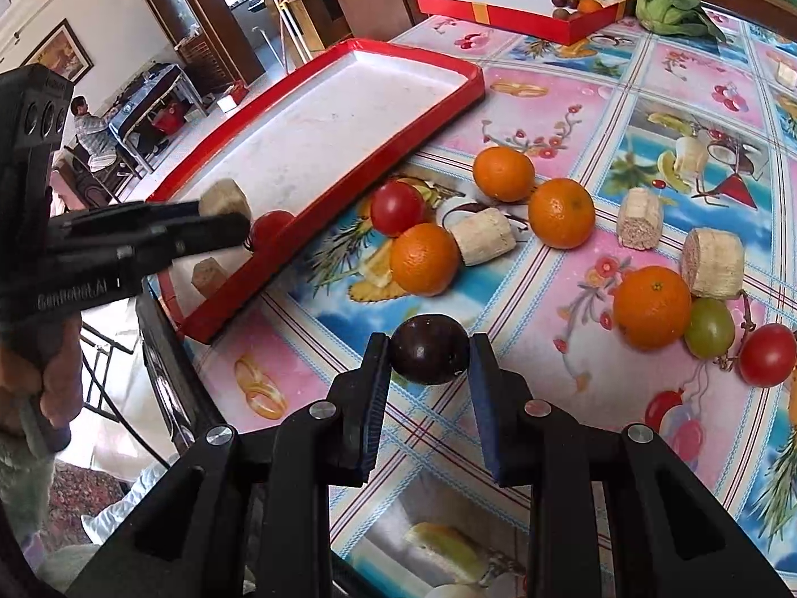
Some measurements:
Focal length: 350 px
If someone at the camera is told to take the rightmost of the two, which do they pick, the red tomato seen at (270, 227) or the green grape seen at (709, 327)? Return JSON. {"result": "the green grape"}
Would the orange seen at (651, 307) take up less of the picture if it were relocated to the red tomato seen at (270, 227)'s position? Return JSON. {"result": "yes"}
On a mirror-reversed display of this view, which side of the dark plum would the orange seen at (651, 307) show up on, right or left? Return JSON. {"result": "left"}
From the camera's view, can you rule out the dark plum being to the right of the orange seen at (651, 307)? Return JSON. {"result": "yes"}
Once the picture is rotated 180 degrees, which would have the smaller top-origin y pixel value, the red tomato seen at (270, 227) or the dark plum? Return JSON. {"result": "the dark plum"}
Adding atmospheric haze in post, where far objects fade toward gray, which of the red tomato seen at (270, 227) or the dark plum would fade more toward gray? Return JSON. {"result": "the red tomato"}
